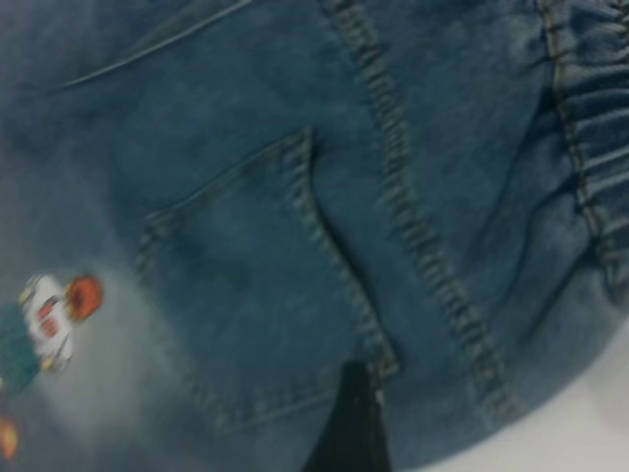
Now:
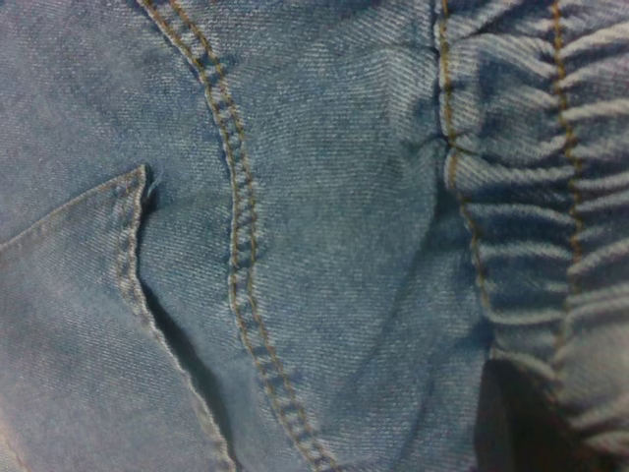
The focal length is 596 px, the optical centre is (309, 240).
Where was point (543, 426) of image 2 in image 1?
on the gripper
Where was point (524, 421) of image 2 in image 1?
on the gripper
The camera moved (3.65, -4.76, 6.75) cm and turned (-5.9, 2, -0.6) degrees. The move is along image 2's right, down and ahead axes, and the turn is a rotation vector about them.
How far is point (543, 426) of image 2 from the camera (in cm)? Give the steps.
Same point in image 1: it moves with the camera, so can't triangulate
Estimated depth ≈ 9.8 cm
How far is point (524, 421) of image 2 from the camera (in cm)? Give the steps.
Same point in image 1: it moves with the camera, so can't triangulate
Estimated depth ≈ 9.9 cm
